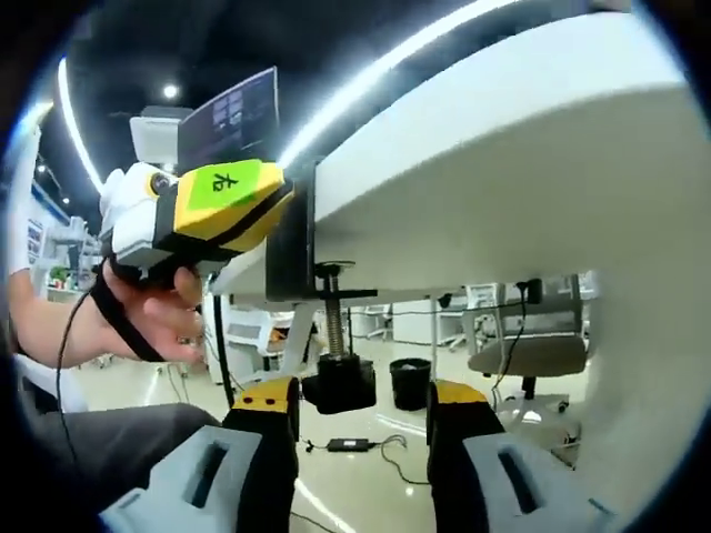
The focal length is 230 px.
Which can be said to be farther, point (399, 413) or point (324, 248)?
point (399, 413)

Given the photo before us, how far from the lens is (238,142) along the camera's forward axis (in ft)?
2.380

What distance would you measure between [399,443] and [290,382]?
1075mm

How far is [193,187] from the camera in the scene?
72mm

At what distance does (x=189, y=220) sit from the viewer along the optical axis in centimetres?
7.1

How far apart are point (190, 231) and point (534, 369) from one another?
2.958 feet

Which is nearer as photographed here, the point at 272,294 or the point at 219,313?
the point at 272,294

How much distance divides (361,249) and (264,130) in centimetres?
84.7

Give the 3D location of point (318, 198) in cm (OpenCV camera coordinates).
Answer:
(-1.8, -2.6, 8.4)

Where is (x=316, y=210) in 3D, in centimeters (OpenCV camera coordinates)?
(-1.9, -2.1, 8.4)

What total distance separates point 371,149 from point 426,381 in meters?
1.331

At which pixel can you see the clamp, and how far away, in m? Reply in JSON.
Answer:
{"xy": [294, 239], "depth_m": 0.090}

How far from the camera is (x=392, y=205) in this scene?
2.80 inches

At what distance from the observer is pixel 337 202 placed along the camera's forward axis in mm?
74

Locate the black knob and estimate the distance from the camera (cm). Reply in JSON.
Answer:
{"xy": [339, 389], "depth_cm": 10.0}

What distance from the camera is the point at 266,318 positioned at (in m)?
1.272

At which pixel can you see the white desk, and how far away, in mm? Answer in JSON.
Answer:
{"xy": [522, 189], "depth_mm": 53}

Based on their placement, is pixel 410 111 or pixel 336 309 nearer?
pixel 410 111

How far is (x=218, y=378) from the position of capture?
4.899 feet

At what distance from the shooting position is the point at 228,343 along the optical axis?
137.0 cm
